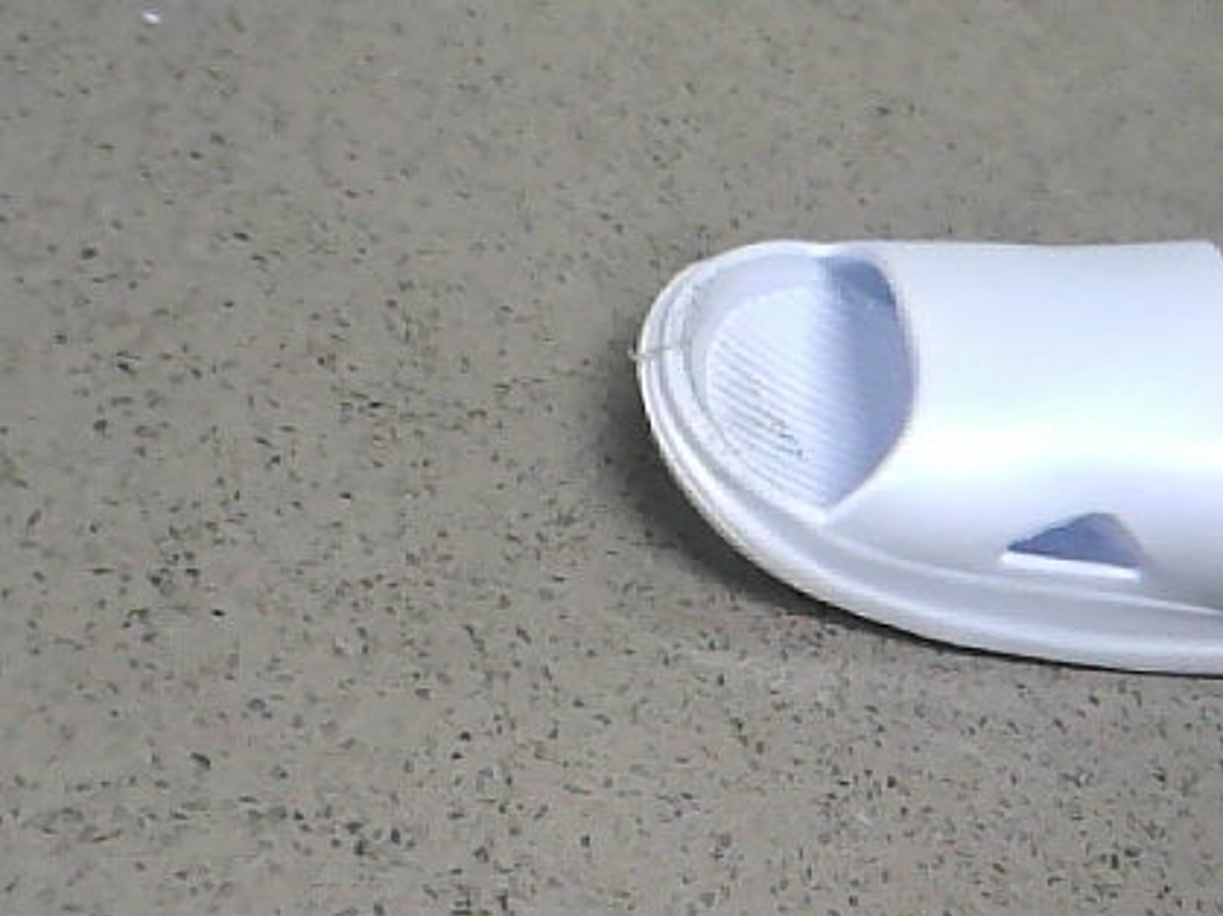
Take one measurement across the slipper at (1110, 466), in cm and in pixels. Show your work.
Physical size: about 9.0 cm
Edges: (1097, 663), (1126, 247)
Size in the image = sqrt((1126 - 1097)^2 + (663 - 247)^2) = 417 px
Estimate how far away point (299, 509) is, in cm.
26.3
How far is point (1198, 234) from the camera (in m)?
0.43
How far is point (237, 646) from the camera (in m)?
0.24
